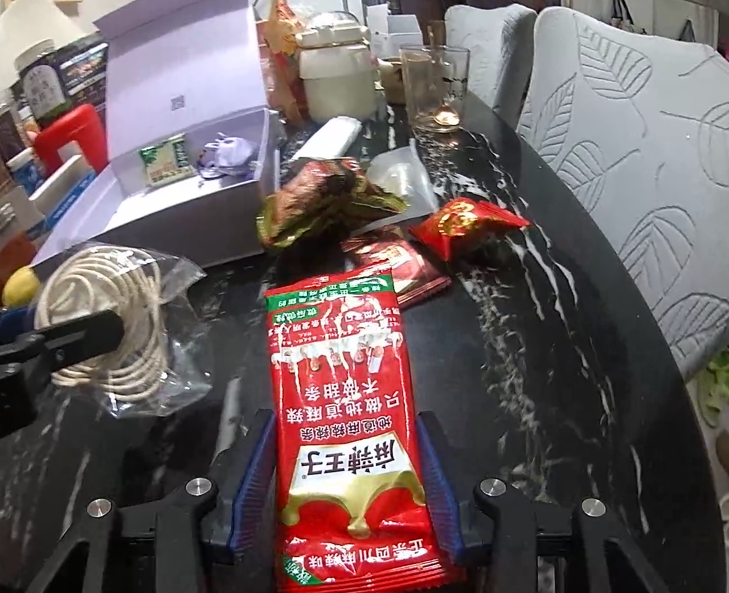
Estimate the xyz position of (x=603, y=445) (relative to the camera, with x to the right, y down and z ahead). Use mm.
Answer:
(119, 69, 131)

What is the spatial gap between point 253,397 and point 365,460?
9.2 cm

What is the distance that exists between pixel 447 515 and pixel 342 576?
0.121 ft

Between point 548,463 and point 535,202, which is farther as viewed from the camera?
point 535,202

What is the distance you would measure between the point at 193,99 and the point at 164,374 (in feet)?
1.226

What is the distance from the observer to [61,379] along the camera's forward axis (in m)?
0.112

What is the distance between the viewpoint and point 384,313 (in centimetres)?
13.1

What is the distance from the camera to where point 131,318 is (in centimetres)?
13.3

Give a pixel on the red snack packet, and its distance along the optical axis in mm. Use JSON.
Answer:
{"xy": [347, 410], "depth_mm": 110}

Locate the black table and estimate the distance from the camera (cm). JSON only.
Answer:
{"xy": [552, 336], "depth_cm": 17.9}

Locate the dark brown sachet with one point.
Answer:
(399,262)

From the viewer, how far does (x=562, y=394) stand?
0.506ft

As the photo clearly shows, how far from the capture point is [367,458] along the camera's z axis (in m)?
0.098

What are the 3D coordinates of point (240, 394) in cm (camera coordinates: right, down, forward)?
(-6.5, 5.1, 17.0)

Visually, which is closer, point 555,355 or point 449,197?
point 555,355

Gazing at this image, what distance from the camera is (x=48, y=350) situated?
0.296ft

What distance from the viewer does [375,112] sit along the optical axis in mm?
441

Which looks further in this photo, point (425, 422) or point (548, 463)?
point (548, 463)

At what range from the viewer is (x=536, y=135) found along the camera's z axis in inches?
15.80

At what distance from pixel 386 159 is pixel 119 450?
0.896 feet
